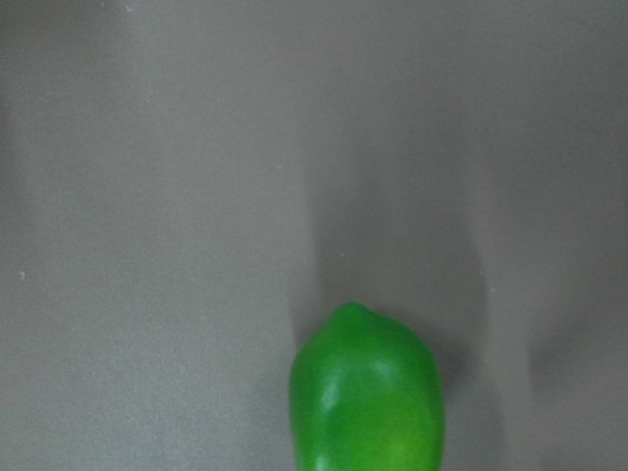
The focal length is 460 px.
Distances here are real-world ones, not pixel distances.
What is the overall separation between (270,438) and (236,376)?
0.03 meters

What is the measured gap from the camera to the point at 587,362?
16.6 centimetres

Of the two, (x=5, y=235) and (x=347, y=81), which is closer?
(x=347, y=81)

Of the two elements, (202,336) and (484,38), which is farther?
(202,336)

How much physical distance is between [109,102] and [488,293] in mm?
155

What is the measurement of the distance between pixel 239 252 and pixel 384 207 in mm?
56

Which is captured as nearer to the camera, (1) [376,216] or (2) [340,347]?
(2) [340,347]

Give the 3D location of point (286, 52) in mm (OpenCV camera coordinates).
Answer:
(-10, -65, 159)

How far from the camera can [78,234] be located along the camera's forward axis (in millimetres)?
178

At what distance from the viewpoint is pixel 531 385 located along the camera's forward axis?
0.17 m

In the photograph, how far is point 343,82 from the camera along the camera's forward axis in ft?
0.52

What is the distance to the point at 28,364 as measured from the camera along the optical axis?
0.19 meters

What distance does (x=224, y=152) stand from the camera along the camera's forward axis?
0.17 metres

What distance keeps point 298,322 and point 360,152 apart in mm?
68

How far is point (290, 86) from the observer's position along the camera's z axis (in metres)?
0.16

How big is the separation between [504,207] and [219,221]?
0.338 feet

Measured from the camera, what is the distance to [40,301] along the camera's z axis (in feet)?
0.60

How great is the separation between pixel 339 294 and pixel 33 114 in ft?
0.44

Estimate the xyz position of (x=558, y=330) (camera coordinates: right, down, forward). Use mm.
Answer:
(88, 33, 165)

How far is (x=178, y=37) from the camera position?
0.531 ft

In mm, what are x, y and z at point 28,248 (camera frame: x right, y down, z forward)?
(-114, 4, 181)
